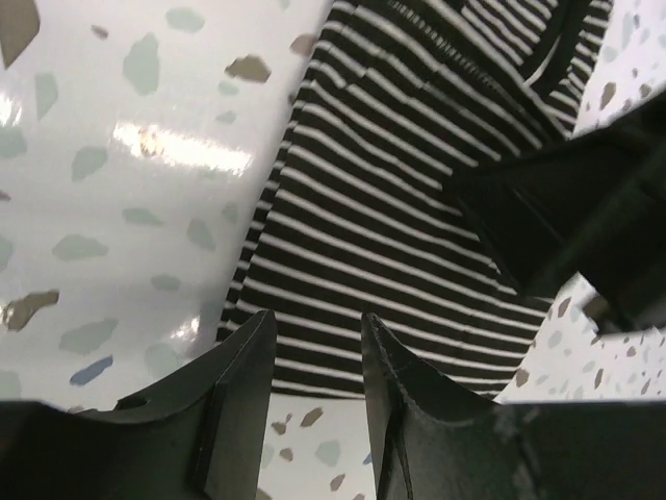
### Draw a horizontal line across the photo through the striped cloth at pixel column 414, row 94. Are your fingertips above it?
No.

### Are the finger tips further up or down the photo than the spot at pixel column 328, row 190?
In the photo, the finger tips appear further down.

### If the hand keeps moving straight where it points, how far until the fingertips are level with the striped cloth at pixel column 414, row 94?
11.2 centimeters ahead.

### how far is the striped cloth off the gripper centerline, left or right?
4.6 centimeters right, approximately.

